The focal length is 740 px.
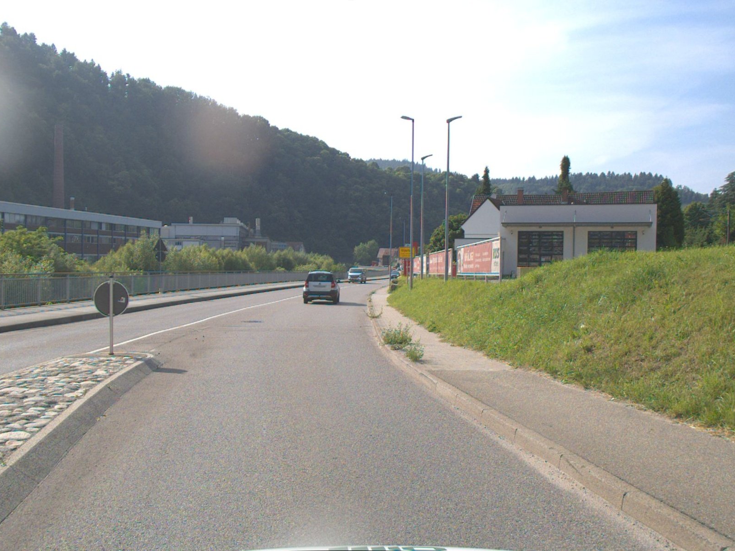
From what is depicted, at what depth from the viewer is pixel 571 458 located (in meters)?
6.01

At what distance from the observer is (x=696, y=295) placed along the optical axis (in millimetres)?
10182

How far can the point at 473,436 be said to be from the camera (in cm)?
713

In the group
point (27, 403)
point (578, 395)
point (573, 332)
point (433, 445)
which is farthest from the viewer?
point (573, 332)

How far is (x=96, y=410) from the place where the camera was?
8.08m

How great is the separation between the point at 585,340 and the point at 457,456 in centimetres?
505

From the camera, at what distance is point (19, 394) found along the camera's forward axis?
8.54 m

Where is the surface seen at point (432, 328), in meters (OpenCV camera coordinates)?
(1.64, 1.30, 18.89)

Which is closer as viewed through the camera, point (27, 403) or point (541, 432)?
point (541, 432)

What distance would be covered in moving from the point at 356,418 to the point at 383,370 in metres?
4.14

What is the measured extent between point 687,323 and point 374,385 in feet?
13.7

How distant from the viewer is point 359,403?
8988 millimetres

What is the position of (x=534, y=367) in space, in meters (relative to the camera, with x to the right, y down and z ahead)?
(2.44, 1.28, 10.96)

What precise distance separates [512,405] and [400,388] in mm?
2412

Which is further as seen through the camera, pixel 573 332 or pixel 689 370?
pixel 573 332

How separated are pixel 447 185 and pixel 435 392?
64.0 ft

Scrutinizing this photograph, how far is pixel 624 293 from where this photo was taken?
11.6 meters

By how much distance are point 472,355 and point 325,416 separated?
5601 millimetres

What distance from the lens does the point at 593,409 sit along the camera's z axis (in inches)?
305

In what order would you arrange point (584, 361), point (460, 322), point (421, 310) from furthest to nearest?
point (421, 310) > point (460, 322) > point (584, 361)

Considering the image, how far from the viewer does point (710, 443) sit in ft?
20.3

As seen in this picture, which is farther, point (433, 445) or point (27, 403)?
point (27, 403)

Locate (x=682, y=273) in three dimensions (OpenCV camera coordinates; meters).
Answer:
(4.68, -0.02, 11.14)
